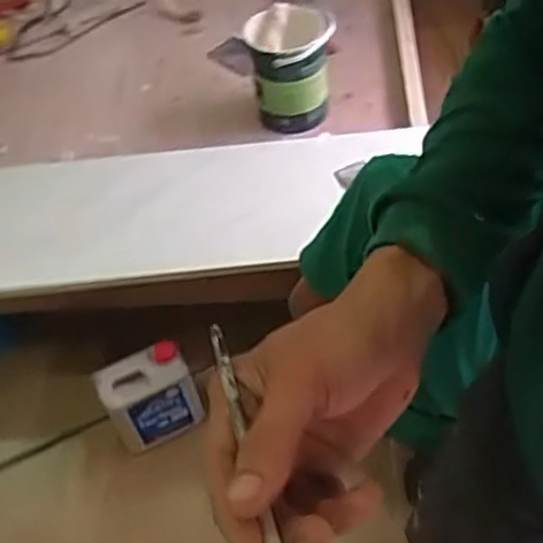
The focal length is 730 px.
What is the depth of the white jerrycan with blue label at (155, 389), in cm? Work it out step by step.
Opposite edges: (108, 415), (192, 376)
Real size ≈ 19.6 cm
Size in pixels = √((192 - 108)² + (415 - 376)²) = 93 px
Depth = focal length × real size / size in pixels = 730 × 19.6 / 93 = 153.8 cm
